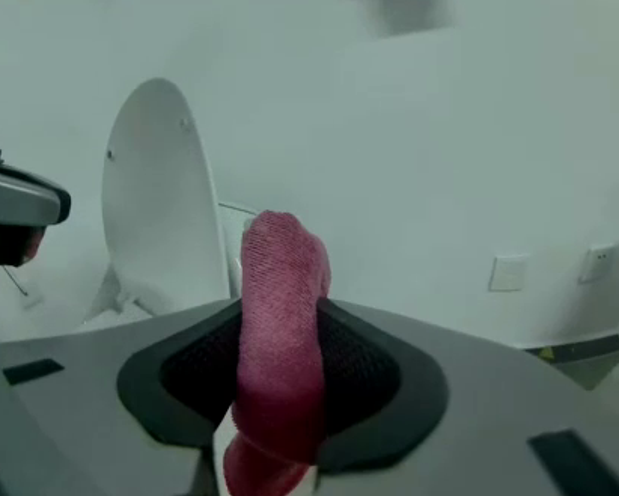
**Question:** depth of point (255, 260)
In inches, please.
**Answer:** 3.5

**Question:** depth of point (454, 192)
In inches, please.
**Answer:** 16.2

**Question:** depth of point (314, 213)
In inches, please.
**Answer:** 21.9

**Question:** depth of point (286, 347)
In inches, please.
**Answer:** 3.3

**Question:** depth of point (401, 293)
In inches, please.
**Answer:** 22.9

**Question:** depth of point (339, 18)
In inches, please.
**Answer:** 11.7

